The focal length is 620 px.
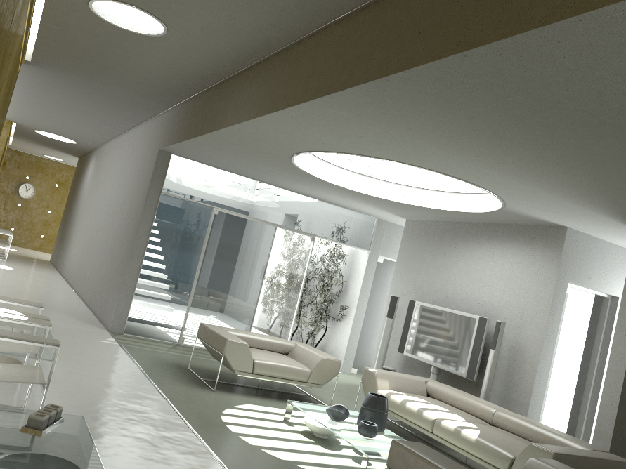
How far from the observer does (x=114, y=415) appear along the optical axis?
16.0 feet

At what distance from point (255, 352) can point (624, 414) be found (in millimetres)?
3903

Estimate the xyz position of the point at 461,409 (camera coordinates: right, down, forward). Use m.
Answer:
(1.61, 1.91, 6.84)

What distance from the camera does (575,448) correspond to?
5283 millimetres

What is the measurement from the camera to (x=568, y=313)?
24.7 ft

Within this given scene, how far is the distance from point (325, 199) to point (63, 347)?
4678 mm

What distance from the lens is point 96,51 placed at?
6913 mm

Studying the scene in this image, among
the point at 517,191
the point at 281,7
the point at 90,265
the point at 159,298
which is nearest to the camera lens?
the point at 281,7

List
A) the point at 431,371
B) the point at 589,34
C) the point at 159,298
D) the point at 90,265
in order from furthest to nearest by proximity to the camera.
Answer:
the point at 90,265
the point at 159,298
the point at 431,371
the point at 589,34

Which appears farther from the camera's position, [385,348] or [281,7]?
[385,348]

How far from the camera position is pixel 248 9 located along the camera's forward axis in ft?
15.6

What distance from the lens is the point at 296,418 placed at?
6.40 metres

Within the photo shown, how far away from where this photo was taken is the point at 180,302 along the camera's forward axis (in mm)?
9239

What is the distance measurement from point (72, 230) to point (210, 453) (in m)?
12.6

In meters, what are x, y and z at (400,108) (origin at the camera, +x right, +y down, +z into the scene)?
(0.60, -0.87, 4.29)

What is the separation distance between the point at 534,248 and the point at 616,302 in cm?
123

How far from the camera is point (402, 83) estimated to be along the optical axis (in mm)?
3784

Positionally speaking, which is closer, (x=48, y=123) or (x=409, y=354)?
(x=409, y=354)

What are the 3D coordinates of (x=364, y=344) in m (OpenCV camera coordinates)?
(0.90, 1.92, 10.96)

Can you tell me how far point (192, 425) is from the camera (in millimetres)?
5188

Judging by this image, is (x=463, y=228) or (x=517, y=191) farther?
(x=463, y=228)

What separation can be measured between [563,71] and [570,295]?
504 cm

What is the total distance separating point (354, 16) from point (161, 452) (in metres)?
3.32
